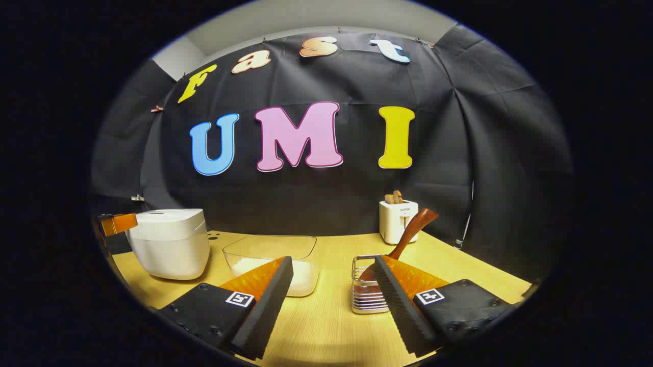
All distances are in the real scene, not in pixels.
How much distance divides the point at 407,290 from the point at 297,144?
64.2 centimetres

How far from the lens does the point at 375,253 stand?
1.651 feet

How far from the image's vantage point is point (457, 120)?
542 mm

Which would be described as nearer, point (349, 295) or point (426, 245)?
point (349, 295)

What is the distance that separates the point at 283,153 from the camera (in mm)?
638

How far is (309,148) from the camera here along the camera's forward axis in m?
0.634

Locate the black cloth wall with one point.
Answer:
(484,168)

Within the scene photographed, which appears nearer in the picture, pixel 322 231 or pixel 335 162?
pixel 335 162

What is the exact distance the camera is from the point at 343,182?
67.3cm

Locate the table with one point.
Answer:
(326, 316)

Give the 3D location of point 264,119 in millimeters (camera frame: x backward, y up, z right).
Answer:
(-595, 336, -275)

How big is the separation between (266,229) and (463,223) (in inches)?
39.56

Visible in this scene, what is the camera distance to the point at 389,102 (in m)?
0.579

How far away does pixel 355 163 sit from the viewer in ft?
2.132

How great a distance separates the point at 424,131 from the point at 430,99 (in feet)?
0.677

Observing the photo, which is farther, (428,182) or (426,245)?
(428,182)

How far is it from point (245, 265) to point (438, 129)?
898 mm

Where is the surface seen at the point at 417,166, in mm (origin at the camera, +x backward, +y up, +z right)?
(-649, 110, 397)

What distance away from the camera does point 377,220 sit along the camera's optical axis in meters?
0.714
